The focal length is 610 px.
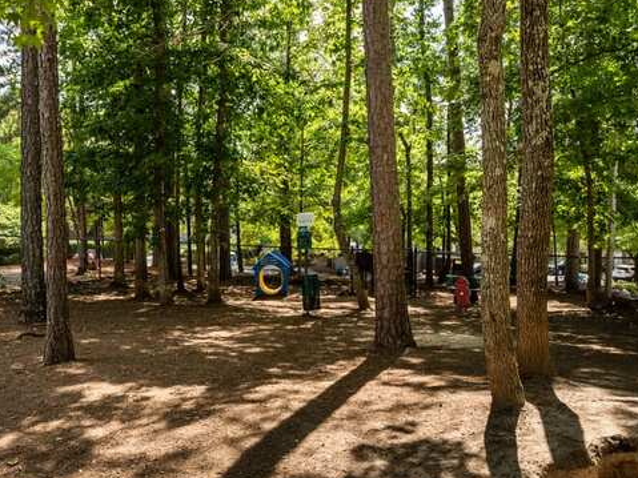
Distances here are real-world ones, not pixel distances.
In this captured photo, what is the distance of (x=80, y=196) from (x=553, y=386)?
11445 millimetres

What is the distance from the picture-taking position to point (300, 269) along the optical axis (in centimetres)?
2410

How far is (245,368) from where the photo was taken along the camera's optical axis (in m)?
7.50

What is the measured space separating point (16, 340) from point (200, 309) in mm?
5102

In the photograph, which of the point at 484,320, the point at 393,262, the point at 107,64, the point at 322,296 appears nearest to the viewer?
the point at 484,320

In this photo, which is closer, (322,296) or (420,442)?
(420,442)

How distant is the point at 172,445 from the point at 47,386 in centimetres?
236

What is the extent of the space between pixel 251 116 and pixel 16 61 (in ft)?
48.3

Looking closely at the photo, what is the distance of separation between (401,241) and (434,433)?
4057 mm

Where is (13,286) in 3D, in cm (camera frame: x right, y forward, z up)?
(-913, 1768, -144)

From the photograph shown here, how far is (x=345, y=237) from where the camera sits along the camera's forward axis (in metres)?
14.5

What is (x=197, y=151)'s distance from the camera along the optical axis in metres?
13.6

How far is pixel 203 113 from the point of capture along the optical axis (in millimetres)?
14148

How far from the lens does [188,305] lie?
1429cm

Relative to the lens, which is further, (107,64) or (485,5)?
(107,64)

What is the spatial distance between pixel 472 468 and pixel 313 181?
774 inches

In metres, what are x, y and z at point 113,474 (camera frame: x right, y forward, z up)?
(-1.43, 4.17, -1.65)

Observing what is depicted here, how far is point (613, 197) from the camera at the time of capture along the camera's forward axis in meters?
17.7

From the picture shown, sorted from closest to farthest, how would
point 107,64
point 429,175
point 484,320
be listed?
point 484,320
point 107,64
point 429,175

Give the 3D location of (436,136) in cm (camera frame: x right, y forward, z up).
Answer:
(391, 2066, 344)

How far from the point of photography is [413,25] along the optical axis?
19241 millimetres

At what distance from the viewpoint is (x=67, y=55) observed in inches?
504
